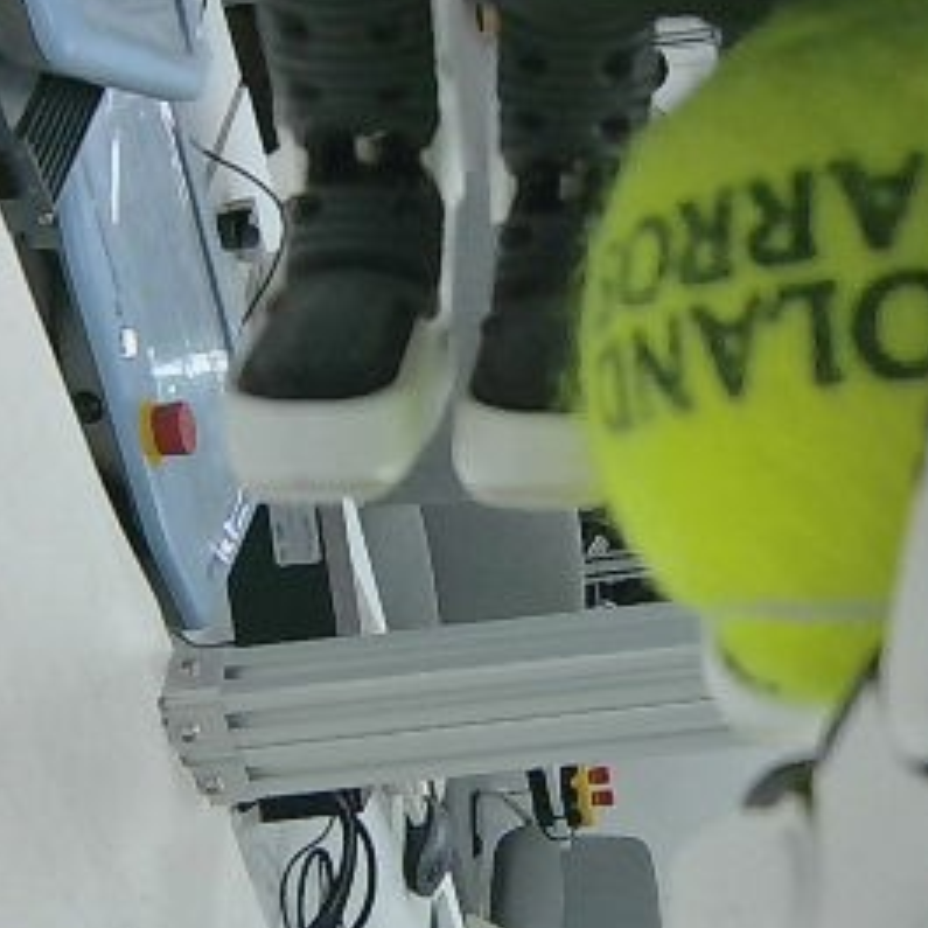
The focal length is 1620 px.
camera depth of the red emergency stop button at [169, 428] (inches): 32.8
